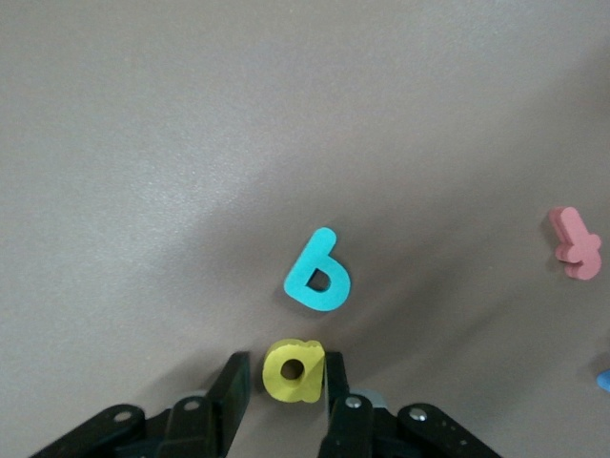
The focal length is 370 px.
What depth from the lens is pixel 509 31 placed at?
0.164 metres

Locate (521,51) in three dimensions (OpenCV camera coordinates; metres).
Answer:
(0.096, -0.082, 0.165)

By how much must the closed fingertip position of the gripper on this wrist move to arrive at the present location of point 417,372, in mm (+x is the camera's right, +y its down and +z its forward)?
(60, 0, 0)

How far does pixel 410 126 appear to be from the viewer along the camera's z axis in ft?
0.528

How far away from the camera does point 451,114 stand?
0.533 feet

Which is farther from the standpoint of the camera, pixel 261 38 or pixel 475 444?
pixel 261 38

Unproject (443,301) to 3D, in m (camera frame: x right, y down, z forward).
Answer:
(0.061, 0.031, 0.165)

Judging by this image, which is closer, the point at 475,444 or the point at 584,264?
the point at 475,444

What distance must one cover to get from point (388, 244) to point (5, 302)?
0.159 m

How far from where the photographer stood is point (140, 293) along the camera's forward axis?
152 mm

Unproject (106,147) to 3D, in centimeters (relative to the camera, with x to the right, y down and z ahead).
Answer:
(-8.2, -3.5, 14.9)

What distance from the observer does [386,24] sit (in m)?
0.159

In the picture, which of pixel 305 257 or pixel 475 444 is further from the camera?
pixel 305 257

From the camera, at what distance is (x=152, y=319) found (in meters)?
0.153

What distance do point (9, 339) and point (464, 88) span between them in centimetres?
21.9

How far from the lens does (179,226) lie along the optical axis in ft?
0.501

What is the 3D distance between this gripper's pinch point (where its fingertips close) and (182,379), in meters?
0.044

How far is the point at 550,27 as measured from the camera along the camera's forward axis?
0.544ft

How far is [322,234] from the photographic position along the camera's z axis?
0.152m

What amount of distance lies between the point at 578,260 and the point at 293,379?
137 millimetres

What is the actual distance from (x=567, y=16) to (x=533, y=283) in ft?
0.401

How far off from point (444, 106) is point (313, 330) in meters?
0.114

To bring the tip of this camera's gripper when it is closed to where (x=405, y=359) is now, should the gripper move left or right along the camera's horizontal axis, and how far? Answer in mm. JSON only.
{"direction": "right", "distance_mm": 54}

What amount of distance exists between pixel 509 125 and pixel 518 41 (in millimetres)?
38
